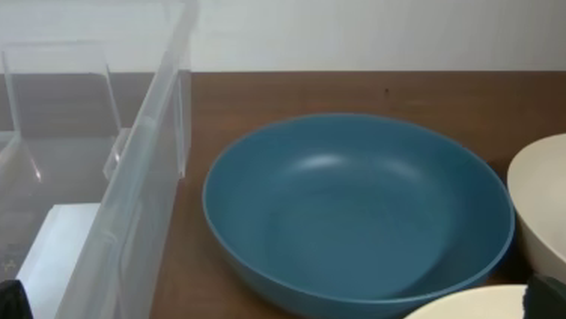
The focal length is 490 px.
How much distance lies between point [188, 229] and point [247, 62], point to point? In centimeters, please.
~29.8cm
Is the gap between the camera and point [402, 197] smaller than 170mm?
No
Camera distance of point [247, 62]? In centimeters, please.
~61.0cm
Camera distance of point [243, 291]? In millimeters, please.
~322mm
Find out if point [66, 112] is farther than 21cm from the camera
Yes
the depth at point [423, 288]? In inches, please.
~12.5in
